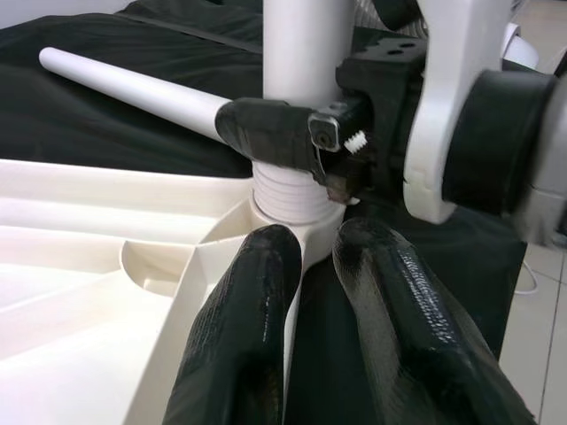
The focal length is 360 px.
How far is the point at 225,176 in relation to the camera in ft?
0.854

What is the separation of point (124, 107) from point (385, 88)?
28.9 centimetres

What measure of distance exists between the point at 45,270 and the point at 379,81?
19.5cm

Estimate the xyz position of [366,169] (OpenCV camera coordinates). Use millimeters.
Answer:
(28, -15, 128)

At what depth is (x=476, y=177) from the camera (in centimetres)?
10.2

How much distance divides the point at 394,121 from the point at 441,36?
0.084 ft

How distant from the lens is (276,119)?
0.475ft

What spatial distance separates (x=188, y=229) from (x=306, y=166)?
105 mm

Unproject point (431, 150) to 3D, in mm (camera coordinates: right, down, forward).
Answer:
(42, -18, 104)

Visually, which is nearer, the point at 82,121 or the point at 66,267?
the point at 66,267

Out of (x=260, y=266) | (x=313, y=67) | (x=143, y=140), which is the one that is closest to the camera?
(x=260, y=266)

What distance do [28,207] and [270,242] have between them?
0.212 metres

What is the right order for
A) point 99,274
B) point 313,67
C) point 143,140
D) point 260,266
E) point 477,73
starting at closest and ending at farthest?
point 260,266, point 477,73, point 313,67, point 99,274, point 143,140

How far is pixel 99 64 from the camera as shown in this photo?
0.319 m

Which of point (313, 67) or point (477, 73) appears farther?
point (313, 67)

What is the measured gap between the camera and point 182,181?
0.213 m

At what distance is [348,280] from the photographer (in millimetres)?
91

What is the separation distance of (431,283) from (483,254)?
176 millimetres

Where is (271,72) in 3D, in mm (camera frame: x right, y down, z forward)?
(-7, -60, 154)

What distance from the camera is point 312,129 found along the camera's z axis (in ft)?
0.401

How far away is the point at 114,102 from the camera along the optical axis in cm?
33.5

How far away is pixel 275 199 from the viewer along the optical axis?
184 mm

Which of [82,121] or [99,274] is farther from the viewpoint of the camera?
[82,121]
